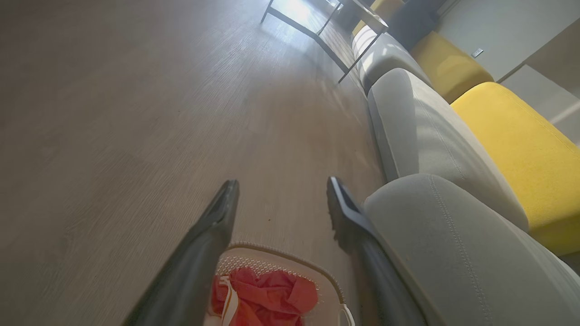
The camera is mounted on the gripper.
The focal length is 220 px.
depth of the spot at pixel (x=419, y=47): 252 centimeters
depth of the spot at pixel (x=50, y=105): 52 centimeters
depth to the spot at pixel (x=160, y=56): 84 centimeters
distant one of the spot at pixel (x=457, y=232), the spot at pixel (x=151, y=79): The spot at pixel (x=151, y=79)
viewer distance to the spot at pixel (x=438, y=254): 48 centimeters
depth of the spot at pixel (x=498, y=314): 37 centimeters
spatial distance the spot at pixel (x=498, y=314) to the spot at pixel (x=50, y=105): 106 centimeters
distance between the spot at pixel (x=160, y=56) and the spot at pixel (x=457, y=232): 110 centimeters
